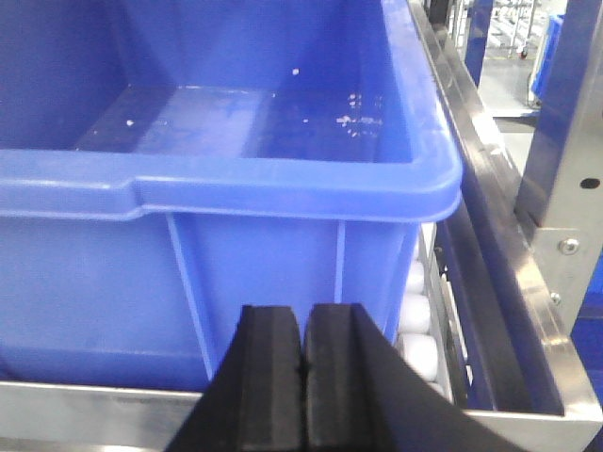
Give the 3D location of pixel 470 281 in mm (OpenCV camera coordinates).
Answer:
(133, 55, 367)

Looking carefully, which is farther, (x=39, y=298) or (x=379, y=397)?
(x=39, y=298)

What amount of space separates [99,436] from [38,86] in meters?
0.328

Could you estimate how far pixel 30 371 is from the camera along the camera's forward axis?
261mm

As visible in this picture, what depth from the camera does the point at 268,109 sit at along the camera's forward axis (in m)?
0.576

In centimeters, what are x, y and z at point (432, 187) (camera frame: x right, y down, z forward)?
(4.5, -0.8, 15.9)

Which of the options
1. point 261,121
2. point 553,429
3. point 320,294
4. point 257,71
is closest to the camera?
point 320,294

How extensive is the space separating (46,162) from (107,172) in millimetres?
25

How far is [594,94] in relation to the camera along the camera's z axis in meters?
0.284

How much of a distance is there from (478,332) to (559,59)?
0.194m

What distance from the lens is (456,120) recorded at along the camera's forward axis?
523 millimetres

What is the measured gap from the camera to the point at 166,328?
227 mm

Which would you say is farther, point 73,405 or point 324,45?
point 324,45

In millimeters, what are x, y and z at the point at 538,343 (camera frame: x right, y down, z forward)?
(145, 81, 287)

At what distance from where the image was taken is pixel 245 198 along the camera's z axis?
0.530 feet

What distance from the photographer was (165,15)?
57.5cm

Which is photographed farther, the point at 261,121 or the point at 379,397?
the point at 261,121

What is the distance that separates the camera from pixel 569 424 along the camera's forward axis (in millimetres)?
246

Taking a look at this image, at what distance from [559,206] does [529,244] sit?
36 mm

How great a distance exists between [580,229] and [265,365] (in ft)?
1.062

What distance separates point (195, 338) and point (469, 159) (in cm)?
32.9

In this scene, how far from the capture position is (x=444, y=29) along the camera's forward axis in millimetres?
854

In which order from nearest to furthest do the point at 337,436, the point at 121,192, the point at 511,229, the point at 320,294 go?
the point at 337,436 → the point at 121,192 → the point at 320,294 → the point at 511,229
